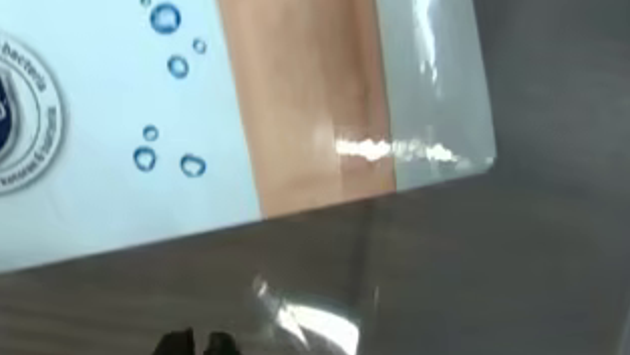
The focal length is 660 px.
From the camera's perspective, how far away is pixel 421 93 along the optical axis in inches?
3.77

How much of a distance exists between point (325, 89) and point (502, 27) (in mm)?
64

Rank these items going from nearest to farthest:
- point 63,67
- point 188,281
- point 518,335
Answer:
point 63,67 < point 188,281 < point 518,335

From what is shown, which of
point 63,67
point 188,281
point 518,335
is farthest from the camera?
point 518,335

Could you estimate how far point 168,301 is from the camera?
0.145 metres

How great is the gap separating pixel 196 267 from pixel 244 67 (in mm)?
67

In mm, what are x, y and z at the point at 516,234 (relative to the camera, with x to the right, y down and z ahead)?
(45, 13, 159)

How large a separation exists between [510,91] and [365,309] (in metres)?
0.058

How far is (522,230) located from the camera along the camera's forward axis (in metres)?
0.159

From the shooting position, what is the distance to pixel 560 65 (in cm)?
14.7

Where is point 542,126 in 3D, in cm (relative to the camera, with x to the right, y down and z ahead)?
(4.8, -1.1, 15.1)

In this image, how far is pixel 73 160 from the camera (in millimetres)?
87

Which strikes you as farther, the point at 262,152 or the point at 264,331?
the point at 264,331

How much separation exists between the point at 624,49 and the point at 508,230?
0.046m

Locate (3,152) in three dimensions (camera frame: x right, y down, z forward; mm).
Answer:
(-43, -3, 84)

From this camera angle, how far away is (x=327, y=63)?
0.092 metres

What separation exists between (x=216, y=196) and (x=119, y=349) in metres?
0.072

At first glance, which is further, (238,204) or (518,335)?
(518,335)

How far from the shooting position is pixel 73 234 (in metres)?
0.090

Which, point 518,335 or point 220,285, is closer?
point 220,285

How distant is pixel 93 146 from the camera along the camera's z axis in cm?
8.7

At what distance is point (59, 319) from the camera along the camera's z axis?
5.57 inches
